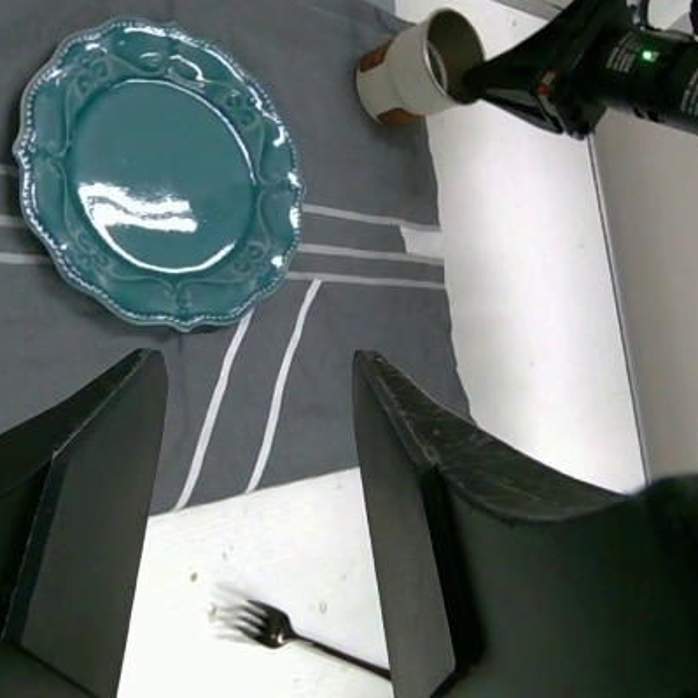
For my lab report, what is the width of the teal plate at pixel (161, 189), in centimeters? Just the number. 19.9
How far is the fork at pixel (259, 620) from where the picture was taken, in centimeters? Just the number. 45.0
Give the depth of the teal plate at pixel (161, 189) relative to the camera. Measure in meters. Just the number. 0.449
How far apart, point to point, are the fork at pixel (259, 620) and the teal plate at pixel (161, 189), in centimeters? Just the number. 29.1
